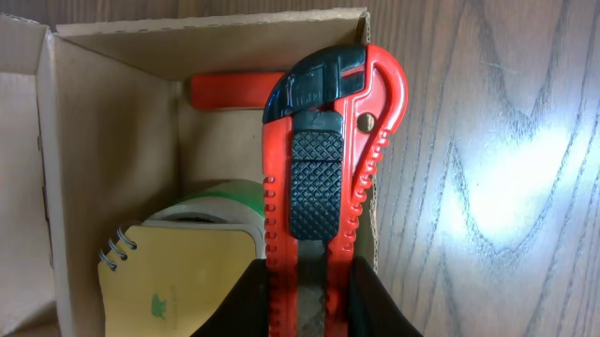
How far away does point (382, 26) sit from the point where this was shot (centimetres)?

20.8 centimetres.

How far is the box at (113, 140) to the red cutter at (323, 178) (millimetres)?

Approximately 140 millimetres.

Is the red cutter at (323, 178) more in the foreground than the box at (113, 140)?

yes

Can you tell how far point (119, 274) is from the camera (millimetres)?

Close to 142 millimetres.

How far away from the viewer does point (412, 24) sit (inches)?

8.1 inches from the camera.

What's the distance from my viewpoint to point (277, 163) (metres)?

It's 0.082 metres away.

